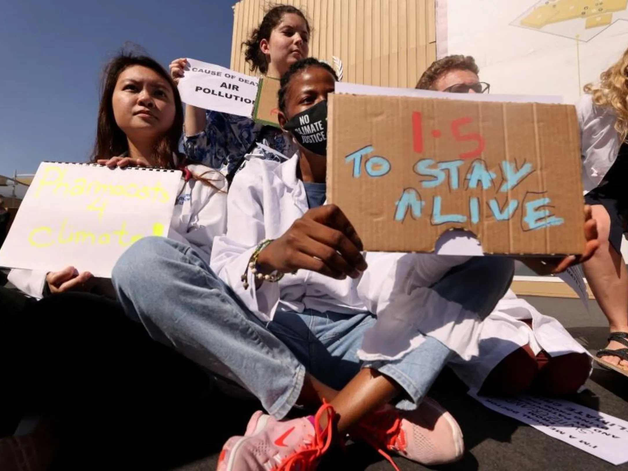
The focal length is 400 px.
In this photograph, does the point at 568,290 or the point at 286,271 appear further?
the point at 568,290

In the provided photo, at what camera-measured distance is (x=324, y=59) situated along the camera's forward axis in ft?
24.0

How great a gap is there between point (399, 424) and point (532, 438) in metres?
0.38

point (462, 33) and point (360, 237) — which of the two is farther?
point (462, 33)

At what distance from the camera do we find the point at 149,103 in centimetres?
157

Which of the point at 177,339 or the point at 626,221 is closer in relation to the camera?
the point at 177,339

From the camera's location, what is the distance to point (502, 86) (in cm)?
554

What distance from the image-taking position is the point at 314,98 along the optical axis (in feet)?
4.51

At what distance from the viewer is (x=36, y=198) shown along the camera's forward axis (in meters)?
1.30

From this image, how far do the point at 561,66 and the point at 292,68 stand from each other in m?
4.82

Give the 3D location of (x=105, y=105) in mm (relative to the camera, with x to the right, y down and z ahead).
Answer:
(-838, -521, 1623)

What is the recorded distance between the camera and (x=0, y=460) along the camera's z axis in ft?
2.43

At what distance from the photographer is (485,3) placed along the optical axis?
5.66 metres

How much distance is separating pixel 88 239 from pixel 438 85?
4.97 feet

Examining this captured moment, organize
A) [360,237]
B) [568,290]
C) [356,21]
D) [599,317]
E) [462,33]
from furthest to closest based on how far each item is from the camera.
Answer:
[356,21], [462,33], [568,290], [599,317], [360,237]

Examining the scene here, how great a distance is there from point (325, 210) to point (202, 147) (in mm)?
1502

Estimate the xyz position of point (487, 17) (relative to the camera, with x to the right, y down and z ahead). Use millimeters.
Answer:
(2460, -3084, 5632)

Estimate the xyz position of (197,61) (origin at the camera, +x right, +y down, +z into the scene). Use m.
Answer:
(-0.60, -0.89, 2.06)

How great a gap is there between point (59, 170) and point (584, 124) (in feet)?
6.66

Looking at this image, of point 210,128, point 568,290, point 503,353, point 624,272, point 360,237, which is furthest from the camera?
point 568,290

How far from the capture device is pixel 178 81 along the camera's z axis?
6.56 ft

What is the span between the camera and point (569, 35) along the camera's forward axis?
16.3 ft

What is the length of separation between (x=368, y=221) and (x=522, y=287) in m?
5.15
